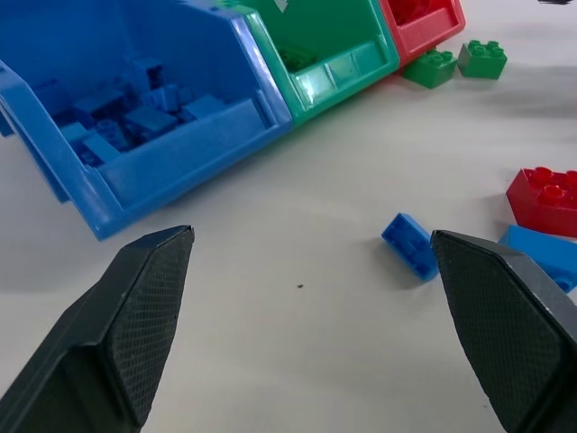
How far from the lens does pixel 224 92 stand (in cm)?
22.0

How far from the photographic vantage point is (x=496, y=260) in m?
0.07

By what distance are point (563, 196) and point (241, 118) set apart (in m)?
0.17

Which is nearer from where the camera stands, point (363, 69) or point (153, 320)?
point (153, 320)

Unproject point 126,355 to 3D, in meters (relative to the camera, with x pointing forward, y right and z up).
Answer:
(0.062, -0.028, -0.024)

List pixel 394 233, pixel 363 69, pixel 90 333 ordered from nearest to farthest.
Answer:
pixel 90 333 < pixel 394 233 < pixel 363 69

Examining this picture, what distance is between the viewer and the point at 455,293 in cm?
8.9

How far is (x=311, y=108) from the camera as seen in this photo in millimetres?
217

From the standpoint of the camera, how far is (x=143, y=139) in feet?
0.74

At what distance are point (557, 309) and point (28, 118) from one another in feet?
0.60

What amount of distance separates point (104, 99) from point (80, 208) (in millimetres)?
133

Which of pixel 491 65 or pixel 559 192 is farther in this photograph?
pixel 491 65

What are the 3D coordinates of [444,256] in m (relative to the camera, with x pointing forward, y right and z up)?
(0.096, 0.042, -0.011)

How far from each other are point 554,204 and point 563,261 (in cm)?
3.6

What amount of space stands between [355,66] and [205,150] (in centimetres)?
13.1

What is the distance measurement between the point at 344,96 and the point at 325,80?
1.9 cm

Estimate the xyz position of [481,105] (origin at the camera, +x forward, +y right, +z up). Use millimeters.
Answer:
(272, 149, 87)

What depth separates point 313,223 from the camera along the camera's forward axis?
0.18m

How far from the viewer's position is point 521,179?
19.8 centimetres

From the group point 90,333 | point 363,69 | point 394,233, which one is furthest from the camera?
point 363,69

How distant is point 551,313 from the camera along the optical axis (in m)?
0.06

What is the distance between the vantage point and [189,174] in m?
0.17

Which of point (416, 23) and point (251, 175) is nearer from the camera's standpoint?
point (251, 175)
